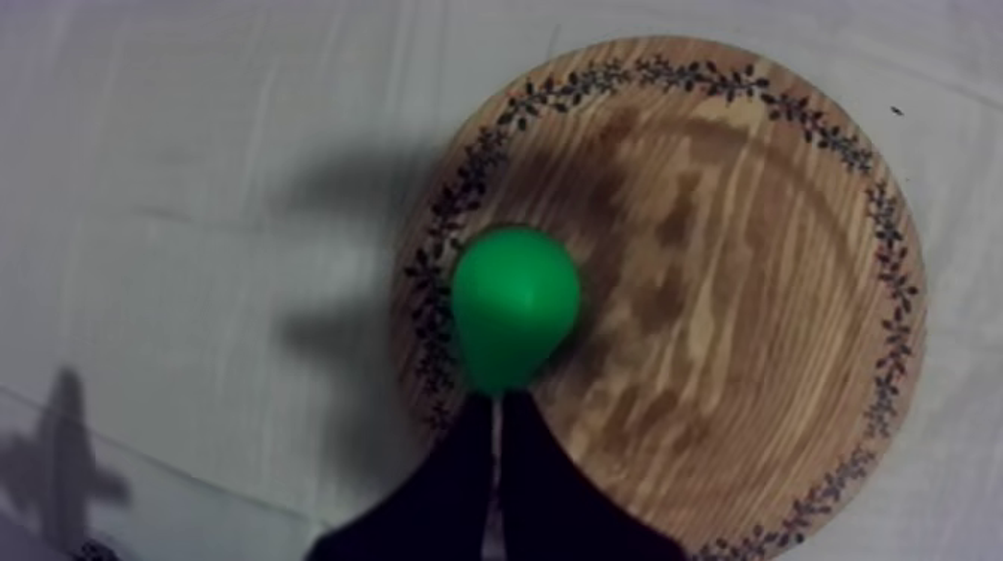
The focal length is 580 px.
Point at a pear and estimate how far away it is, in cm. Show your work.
Location: (515, 303)
Edge pixels: (451, 310), (578, 310)
Size in the image = 578 - 451 = 127 px
Real size ~ 5.8 cm
Distance from the camera = focal length * real size / size in the image = 580 * 5.8 / 127 = 26.5 cm
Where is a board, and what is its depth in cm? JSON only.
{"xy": [733, 269], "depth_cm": 30.0}
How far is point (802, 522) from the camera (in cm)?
28.8
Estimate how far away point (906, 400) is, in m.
0.282
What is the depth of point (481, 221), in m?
0.305
